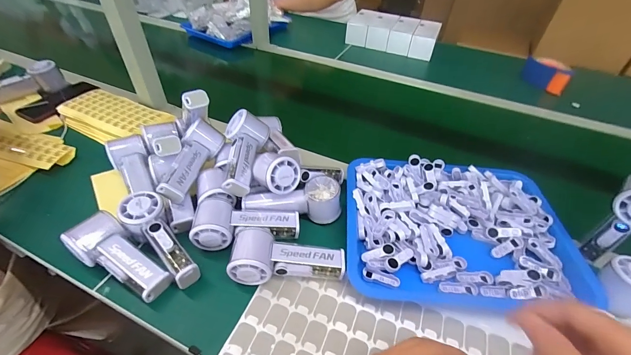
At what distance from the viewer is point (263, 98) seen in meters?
1.149

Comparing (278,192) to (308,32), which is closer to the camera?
(278,192)

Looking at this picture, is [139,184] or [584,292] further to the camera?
[139,184]

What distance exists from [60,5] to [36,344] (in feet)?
5.177

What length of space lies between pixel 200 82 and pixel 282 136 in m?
0.970

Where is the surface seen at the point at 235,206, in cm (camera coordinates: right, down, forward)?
(-12.9, 4.6, 48.8)

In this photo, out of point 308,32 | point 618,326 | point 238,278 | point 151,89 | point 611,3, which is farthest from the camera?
point 611,3

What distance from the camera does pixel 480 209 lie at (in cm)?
48.8

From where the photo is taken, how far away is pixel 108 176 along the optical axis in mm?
551

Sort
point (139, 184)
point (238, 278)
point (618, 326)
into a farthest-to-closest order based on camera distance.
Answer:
point (139, 184), point (238, 278), point (618, 326)

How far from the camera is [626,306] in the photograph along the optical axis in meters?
0.410

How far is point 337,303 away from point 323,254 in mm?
65

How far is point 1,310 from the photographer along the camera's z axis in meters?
0.535

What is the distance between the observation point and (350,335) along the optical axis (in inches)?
14.77

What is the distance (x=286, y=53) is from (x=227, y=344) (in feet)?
2.976

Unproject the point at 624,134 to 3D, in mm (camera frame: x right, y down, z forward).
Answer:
(742, -104, 733)

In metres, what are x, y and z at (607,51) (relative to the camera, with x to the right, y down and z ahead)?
(1.337, -0.578, 1.396)

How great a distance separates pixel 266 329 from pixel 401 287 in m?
0.186

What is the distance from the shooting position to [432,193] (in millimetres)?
507

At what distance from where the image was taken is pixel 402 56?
100.2cm

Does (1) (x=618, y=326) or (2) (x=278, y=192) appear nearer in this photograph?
(1) (x=618, y=326)

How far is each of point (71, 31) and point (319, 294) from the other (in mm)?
2033

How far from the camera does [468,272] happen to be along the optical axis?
17.07 inches
